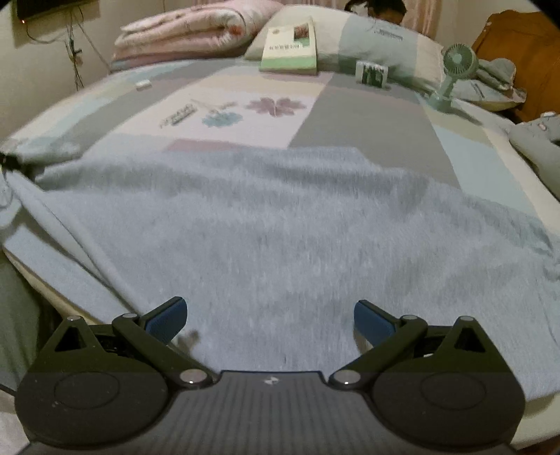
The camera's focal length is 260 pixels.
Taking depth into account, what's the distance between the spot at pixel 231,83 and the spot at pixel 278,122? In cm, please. I get 29.2 centimetres.
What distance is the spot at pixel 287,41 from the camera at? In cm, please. It's roughly 64.8 centimetres from the lens.
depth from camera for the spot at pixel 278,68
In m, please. The depth is 0.636 metres.
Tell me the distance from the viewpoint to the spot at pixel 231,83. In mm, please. Looks like 567 millimetres.
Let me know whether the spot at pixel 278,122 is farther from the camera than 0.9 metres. No.
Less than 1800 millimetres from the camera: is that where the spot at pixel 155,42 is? Yes.
